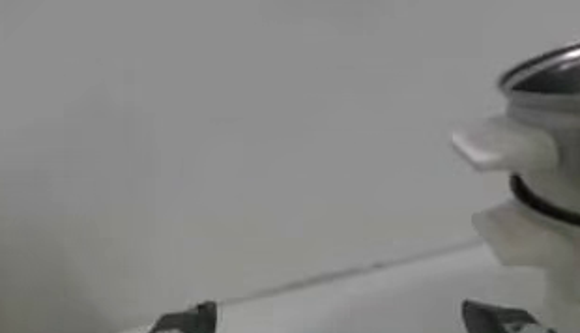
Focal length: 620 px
**The spot at (x=186, y=173) and the spot at (x=423, y=274): distance in centimetres? Return JSON.**
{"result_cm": 28.8}

**The spot at (x=440, y=10) and the spot at (x=223, y=292): distance in centimetres? Return JSON.**
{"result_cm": 40.5}

**The spot at (x=23, y=189) and the spot at (x=345, y=247): distance in centimetres? Return JSON.**
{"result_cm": 37.6}

